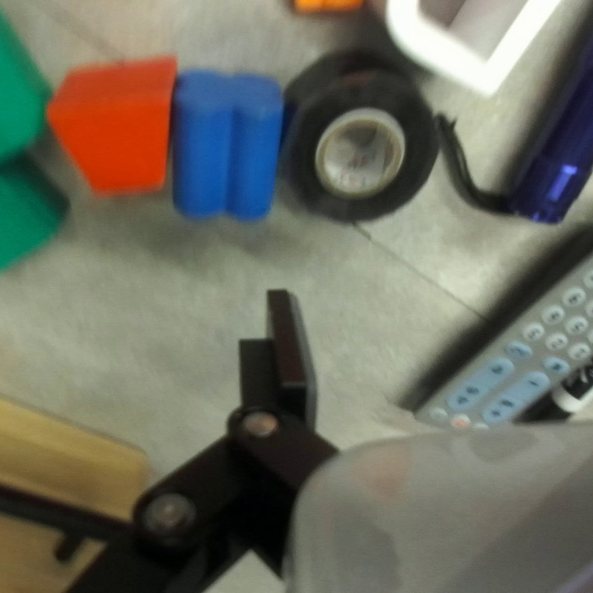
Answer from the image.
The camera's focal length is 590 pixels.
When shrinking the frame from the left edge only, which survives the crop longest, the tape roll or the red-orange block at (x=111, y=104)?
the tape roll
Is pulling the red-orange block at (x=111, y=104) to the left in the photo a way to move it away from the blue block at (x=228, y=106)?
yes
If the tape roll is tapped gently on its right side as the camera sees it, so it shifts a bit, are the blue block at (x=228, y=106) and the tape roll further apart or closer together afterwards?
closer together
